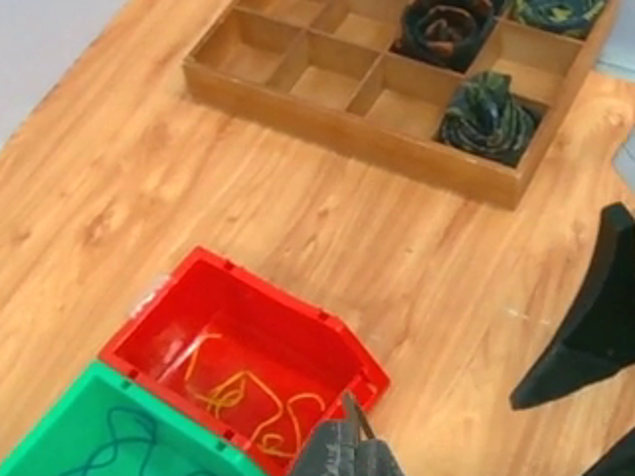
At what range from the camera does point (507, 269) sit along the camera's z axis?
2.386ft

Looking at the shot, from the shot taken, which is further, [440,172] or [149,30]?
[149,30]

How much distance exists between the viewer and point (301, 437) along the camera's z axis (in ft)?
2.123

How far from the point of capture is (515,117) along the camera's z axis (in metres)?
0.756

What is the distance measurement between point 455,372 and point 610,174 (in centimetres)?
24.6

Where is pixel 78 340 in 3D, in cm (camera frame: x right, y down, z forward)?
(-20.3, 8.9, 73.2)

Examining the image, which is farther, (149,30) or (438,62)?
(149,30)

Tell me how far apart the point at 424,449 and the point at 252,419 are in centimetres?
13.7

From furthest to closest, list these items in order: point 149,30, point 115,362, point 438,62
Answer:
point 149,30 > point 438,62 > point 115,362

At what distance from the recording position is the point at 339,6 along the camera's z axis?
2.984ft

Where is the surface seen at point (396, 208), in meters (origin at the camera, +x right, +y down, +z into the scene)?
(0.072, -0.025, 0.779)

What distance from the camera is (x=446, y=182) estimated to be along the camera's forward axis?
77.8 cm

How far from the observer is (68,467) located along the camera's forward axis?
63.5 centimetres

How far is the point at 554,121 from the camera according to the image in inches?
30.87

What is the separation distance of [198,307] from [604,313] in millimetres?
367

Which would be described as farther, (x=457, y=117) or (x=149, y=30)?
(x=149, y=30)

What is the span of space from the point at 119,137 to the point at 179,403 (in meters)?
0.356

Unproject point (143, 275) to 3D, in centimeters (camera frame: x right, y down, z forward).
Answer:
(-15.3, 3.5, 76.7)

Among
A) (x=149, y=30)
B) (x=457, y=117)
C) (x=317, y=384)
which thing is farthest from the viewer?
(x=149, y=30)

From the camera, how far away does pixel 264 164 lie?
2.708ft

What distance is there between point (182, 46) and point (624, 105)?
453mm

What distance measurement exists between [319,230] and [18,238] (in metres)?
0.279

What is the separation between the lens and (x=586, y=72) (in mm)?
836
